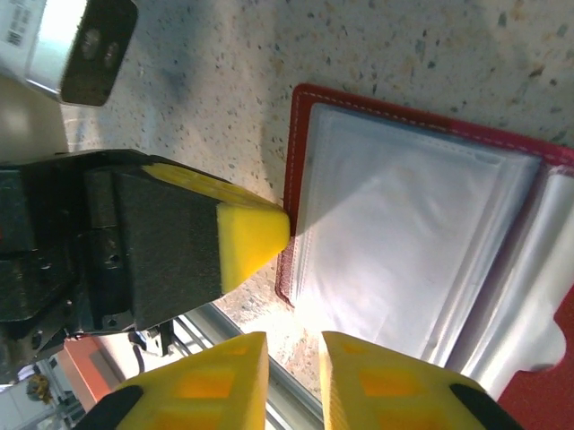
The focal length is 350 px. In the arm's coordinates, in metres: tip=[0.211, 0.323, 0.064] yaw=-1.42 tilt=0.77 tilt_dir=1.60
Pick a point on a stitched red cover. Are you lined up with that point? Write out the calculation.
Stitched red cover: pixel (539, 399)
Where the gripper would land if it went straight down: (378, 285)
Error right in the image ≈ 0.051 m
Error up in the image ≈ -0.020 m
Image right, in the arm's axes = (cos(yaw), sin(yaw)) = (cos(-1.42), sin(-1.42)) = (0.150, -0.989)
Image up, in the arm's axes = (-sin(yaw), cos(yaw)) = (0.989, 0.150)
Move = error right · image right + error up · image up = 0.051 · (0.150, -0.989) + (-0.020) · (0.989, 0.150) = (-0.012, -0.053) m
Goal = tip + move = (0.211, 0.323) + (-0.012, -0.053) = (0.199, 0.270) m
Distance to move = √((-0.012)² + (-0.053)²) = 0.054 m
Lined up (within 0.02 m)? 0.054 ≥ 0.02, so no
